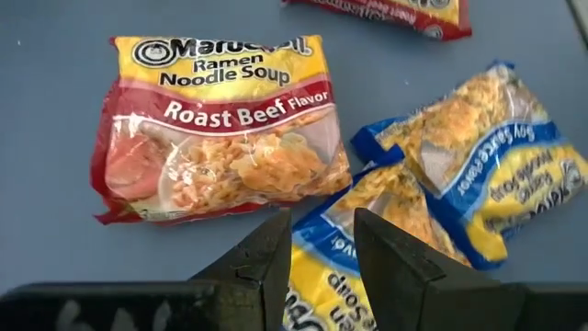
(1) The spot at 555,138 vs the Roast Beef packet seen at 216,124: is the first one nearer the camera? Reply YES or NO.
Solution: NO
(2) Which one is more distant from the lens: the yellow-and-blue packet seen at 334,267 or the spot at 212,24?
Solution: I think the spot at 212,24.
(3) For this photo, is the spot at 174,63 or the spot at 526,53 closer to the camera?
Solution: That would be the spot at 174,63.
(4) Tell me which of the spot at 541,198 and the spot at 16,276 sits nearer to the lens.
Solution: The spot at 16,276 is closer to the camera.
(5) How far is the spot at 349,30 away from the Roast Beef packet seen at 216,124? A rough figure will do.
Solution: Best guess: 146 millimeters.
